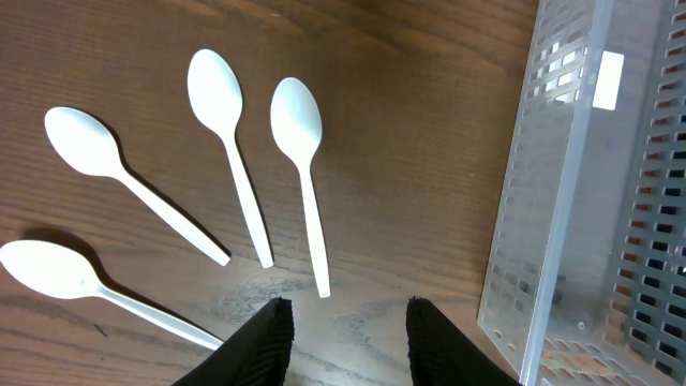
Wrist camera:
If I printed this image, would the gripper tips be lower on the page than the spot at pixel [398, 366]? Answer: no
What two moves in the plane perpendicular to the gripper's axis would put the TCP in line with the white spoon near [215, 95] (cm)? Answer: left 9.6 cm / up 2.4 cm
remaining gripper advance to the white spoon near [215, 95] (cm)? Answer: 19.4 cm
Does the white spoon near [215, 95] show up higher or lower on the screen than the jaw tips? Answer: higher
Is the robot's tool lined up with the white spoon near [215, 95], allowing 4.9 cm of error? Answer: no
